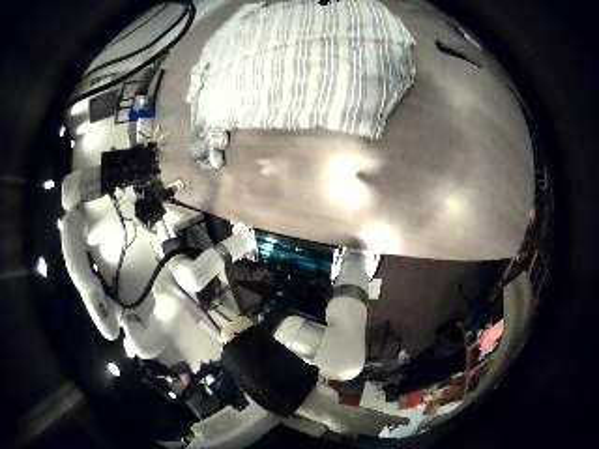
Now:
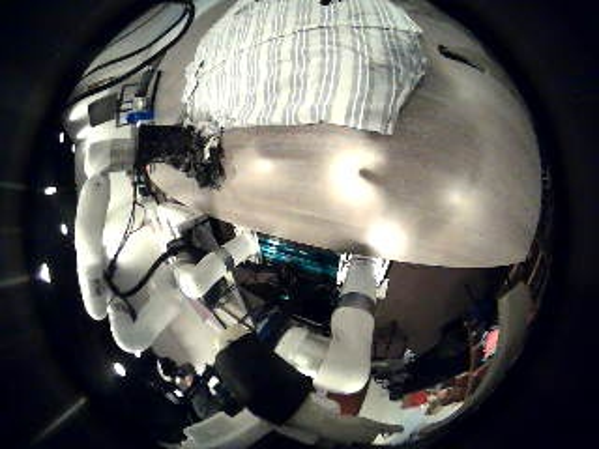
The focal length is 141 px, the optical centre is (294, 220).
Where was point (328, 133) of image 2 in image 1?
[325, 138]
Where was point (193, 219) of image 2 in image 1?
[189, 219]
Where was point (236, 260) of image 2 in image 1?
[234, 257]
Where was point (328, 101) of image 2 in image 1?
[325, 109]
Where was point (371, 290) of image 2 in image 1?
[364, 284]
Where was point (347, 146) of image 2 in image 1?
[341, 150]
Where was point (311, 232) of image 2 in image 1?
[308, 228]
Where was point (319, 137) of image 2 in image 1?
[316, 141]
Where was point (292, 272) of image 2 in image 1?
[288, 268]
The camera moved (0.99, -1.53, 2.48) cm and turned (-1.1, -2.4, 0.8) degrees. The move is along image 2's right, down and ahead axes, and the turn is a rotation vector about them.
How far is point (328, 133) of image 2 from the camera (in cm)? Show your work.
Same point in image 1: (325, 138)
Lens distortion: too large to triangulate
Depth by eye: about 22.5 cm
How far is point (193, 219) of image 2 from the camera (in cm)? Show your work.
Same point in image 1: (189, 219)
Lens distortion: too large to triangulate
Depth by eye: about 161.2 cm
